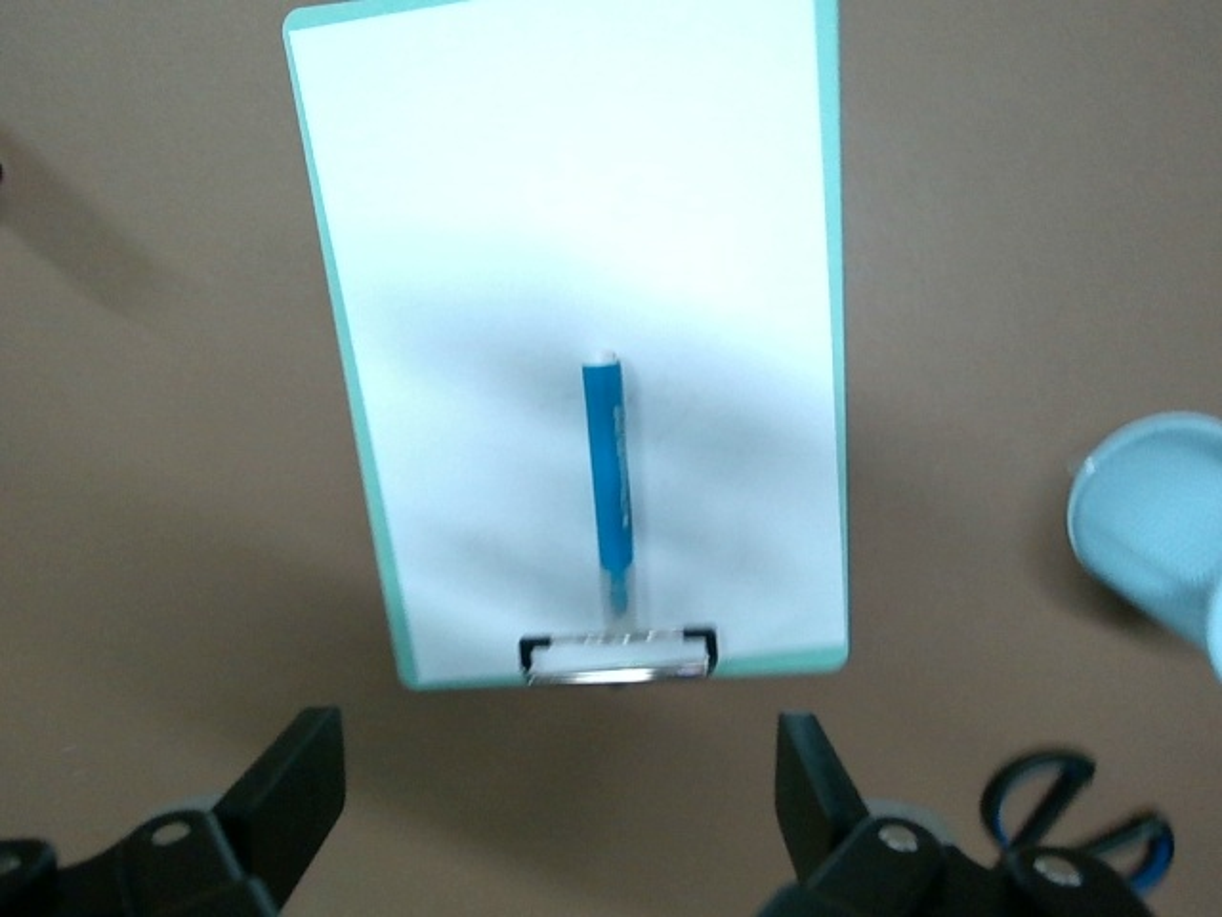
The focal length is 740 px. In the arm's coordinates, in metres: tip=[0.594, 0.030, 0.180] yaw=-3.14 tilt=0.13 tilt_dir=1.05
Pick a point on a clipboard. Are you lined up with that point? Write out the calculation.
Clipboard: at (554, 182)
Going straight down, the gripper lands at: (613, 503)
Offset right in the image: about -0.024 m
Offset up in the image: about 0.139 m
Image right, in the arm's axes = (cos(yaw), sin(yaw)) = (cos(-3.14), sin(-3.14)) = (-1.000, -0.002)
Image up, in the arm's axes = (-sin(yaw), cos(yaw)) = (0.002, -1.000)
Move = offset right * image right + offset up * image up = -0.024 * (-1.000, -0.002) + 0.139 * (0.002, -1.000) = (0.024, -0.139) m
Target = tip + move = (0.594, 0.030) + (0.024, -0.139) = (0.618, -0.109) m
Distance to move = sqrt(0.024^2 + (-0.139)^2) = 0.141 m
Lined up (within 0.02 m)? 0.141 >= 0.02, so no
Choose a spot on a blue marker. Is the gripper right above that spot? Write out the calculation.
Blue marker: at (600, 373)
Going straight down, the gripper lands at: (613, 503)
Offset right in the image: about -0.005 m
Offset up in the image: about 0.060 m
Image right, in the arm's axes = (cos(yaw), sin(yaw)) = (cos(-3.14), sin(-3.14)) = (-1.000, -0.002)
Image up, in the arm's axes = (-sin(yaw), cos(yaw)) = (0.002, -1.000)
Move = offset right * image right + offset up * image up = -0.005 * (-1.000, -0.002) + 0.060 * (0.002, -1.000) = (0.005, -0.060) m
Target = tip + move = (0.594, 0.030) + (0.005, -0.060) = (0.599, -0.030) m
Distance to move = sqrt(0.005^2 + (-0.060)^2) = 0.060 m
Lined up (within 0.02 m)? 0.060 >= 0.02, so no
